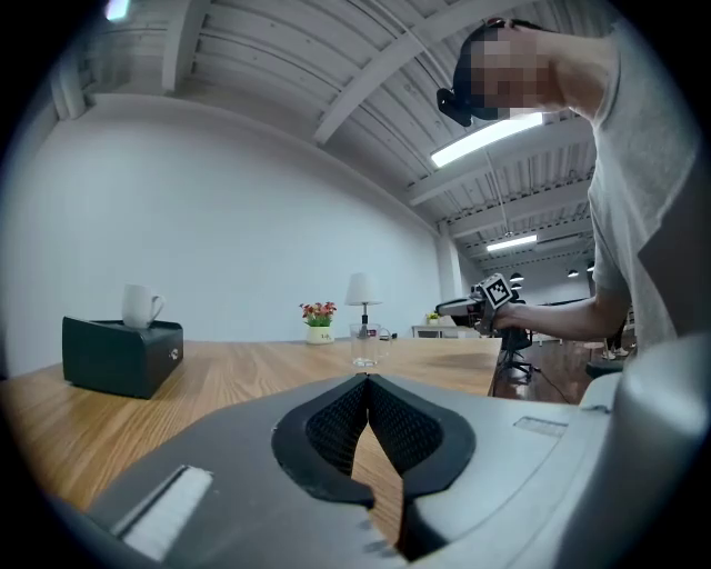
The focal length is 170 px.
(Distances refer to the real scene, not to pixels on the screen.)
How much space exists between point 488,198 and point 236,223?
377.5cm

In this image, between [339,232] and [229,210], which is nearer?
[229,210]

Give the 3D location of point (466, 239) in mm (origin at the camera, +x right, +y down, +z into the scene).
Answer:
(2832, -1211, 3885)

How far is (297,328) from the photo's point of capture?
1.262 m

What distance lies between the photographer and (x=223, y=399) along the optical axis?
0.535ft

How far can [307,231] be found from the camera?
140.7 cm

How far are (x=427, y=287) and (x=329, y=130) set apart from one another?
2.492 metres

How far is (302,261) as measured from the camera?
1353 millimetres

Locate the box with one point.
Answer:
(119, 351)

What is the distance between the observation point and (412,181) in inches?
90.56

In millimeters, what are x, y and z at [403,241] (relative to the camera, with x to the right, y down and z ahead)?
(660, -634, 2335)

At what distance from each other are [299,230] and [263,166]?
68.7 centimetres

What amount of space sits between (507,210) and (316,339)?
3845 millimetres

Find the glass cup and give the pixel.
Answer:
(363, 345)

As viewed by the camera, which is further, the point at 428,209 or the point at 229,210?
the point at 428,209

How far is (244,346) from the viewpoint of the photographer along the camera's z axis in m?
0.536

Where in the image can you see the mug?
(138, 305)

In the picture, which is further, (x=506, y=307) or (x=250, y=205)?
(x=250, y=205)

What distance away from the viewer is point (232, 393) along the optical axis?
0.601 ft

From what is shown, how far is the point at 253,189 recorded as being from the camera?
1.125m
